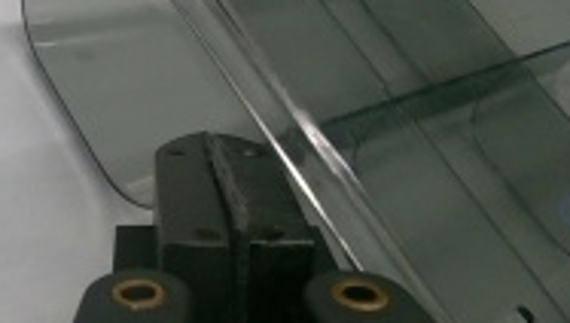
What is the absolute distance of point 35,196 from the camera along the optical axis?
12.5cm

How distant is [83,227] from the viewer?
12.7 cm

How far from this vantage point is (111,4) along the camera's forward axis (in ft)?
0.360

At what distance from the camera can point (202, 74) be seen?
0.336 ft

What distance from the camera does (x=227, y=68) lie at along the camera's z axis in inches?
3.91

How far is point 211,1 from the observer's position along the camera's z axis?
99 mm

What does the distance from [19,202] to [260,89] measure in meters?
0.056

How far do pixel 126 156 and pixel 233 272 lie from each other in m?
0.063

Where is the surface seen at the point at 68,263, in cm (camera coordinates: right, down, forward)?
(-4.1, 2.0, 12.1)

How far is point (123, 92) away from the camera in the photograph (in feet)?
0.379

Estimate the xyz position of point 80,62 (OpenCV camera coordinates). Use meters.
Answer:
(-0.039, -0.019, 0.123)

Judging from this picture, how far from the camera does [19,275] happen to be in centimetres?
11.4

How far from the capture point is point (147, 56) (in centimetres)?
10.8

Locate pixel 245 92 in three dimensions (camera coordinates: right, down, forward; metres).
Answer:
(-0.006, -0.010, 0.099)
